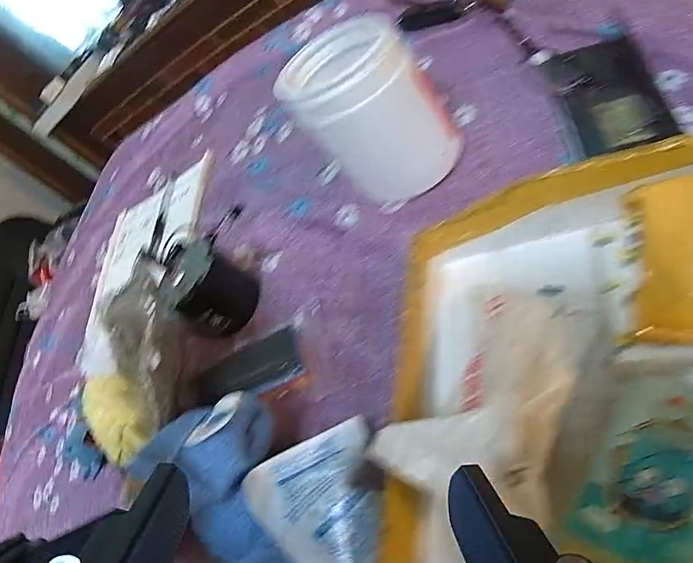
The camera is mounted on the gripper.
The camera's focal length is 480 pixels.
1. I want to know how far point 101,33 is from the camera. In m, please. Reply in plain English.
The distance between the lens and point 101,33 is 1.270 meters.
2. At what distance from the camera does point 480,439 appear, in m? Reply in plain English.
Point 480,439 appears at a camera distance of 0.157 meters.
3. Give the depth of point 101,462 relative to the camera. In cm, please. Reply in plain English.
The camera sees point 101,462 at a depth of 36.8 centimeters.
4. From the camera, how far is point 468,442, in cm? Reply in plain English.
From where the picture was taken, point 468,442 is about 16.0 centimeters away.
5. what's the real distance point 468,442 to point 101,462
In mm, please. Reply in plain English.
Between point 468,442 and point 101,462, the distance is 353 millimeters.
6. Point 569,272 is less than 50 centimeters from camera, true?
Yes
